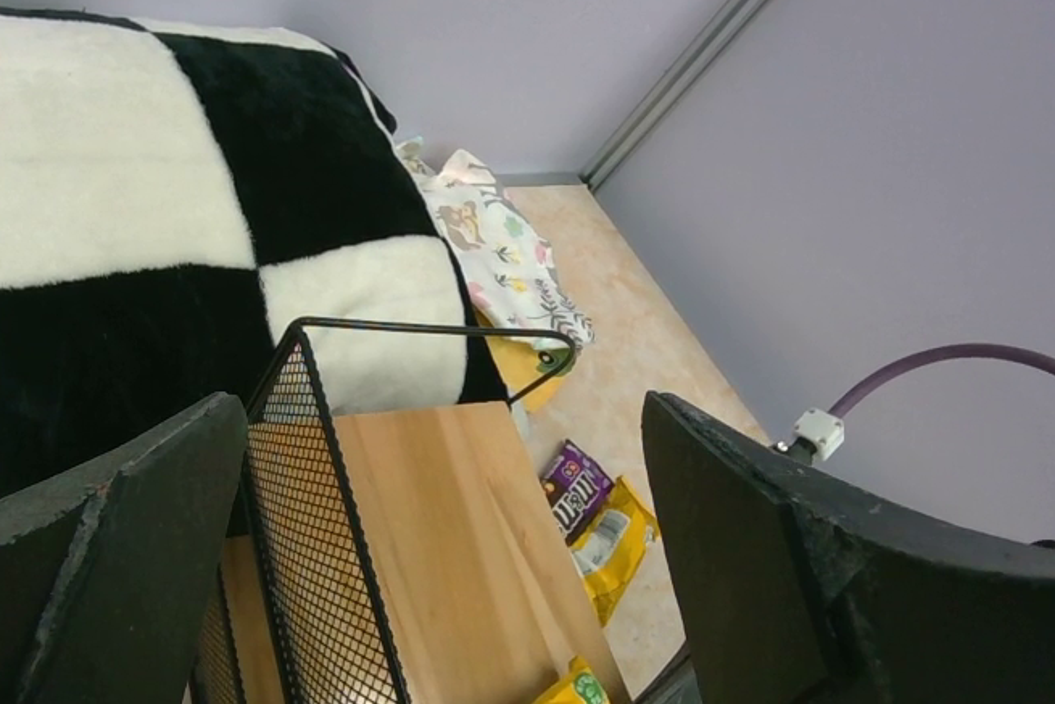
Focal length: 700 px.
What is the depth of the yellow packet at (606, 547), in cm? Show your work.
True span ~ 5.3 cm
Edges: (581, 532), (638, 565)
Apparent span = sqrt((638 - 581)**2 + (565 - 532)**2) = 66 px
Distance = focal length * true span / apparent span = 700 * 5.3 / 66 = 56.2 cm
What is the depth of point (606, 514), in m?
0.579
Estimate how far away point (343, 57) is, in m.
0.557
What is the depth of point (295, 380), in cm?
26.5
